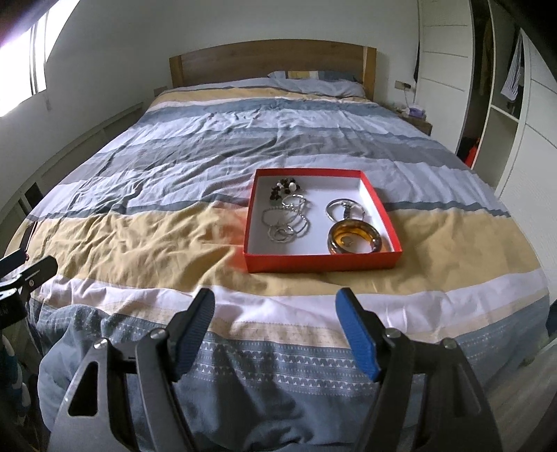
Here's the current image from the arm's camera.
Which one is more distant from the lens: the bed near x=174, y=243 or the red box near x=322, y=259?
A) the red box
B) the bed
Answer: B)
Give me the range from the camera to pixel x=321, y=55.
A) 1892 millimetres
B) 1311 millimetres
Answer: B)
Now find how far pixel x=438, y=104 is from the bed near x=174, y=243.
A) 3732 millimetres
B) 2083 millimetres
C) 1163 millimetres
D) 6683 millimetres
Answer: B)
Judging from the image, how far is pixel x=170, y=180 from the red box near x=322, y=259?
A) 386 millimetres
B) 191 millimetres
Answer: A)
From the camera's viewpoint, is pixel x=214, y=236 closer in than pixel x=106, y=149?
A) No
B) Yes
Answer: B)
Ranking pixel x=170, y=180 and pixel x=438, y=104 by distance from the camera, which comes out farther?
A) pixel x=170, y=180
B) pixel x=438, y=104
Answer: B)
